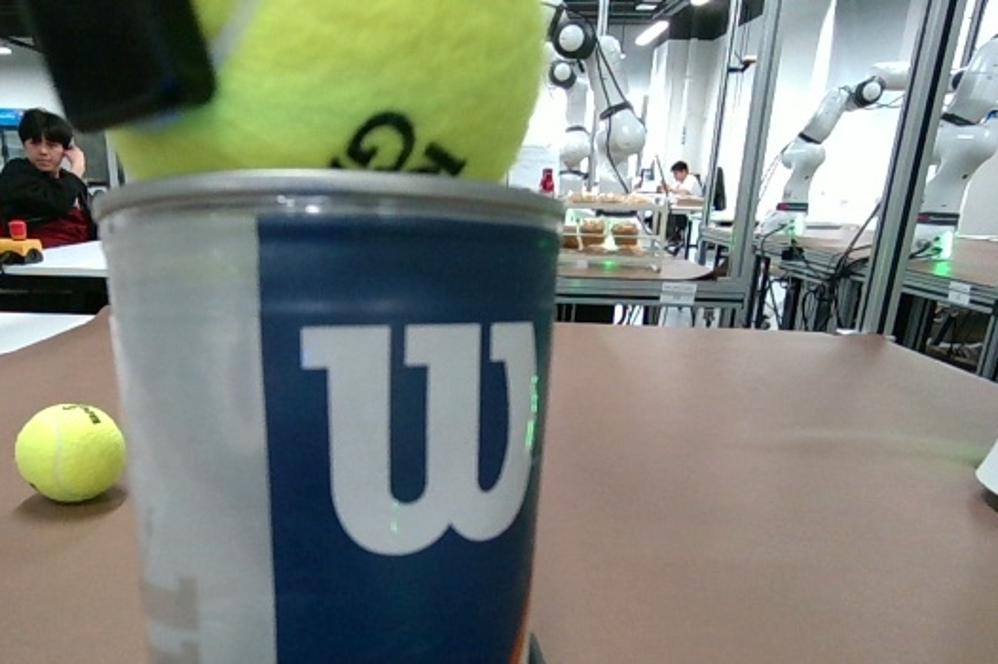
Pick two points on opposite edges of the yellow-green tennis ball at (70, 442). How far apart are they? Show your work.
True size ≈ 6.4 cm
Edge pixels: (70, 405), (70, 501)
Size in the image = 501 − 405 = 96 px
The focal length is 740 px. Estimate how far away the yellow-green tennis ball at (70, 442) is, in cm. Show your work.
Depth = focal length × true size ÷ size in the image = 740 × 6.4 ÷ 96 = 49.3 cm
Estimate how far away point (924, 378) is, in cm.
84.7
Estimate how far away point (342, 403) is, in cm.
7.4
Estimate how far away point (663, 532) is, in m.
0.47
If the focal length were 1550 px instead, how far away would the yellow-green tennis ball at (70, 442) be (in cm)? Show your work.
Depth = focal length × true size ÷ size in the image = 1550 × 6.4 ÷ 96 = 103.3 cm
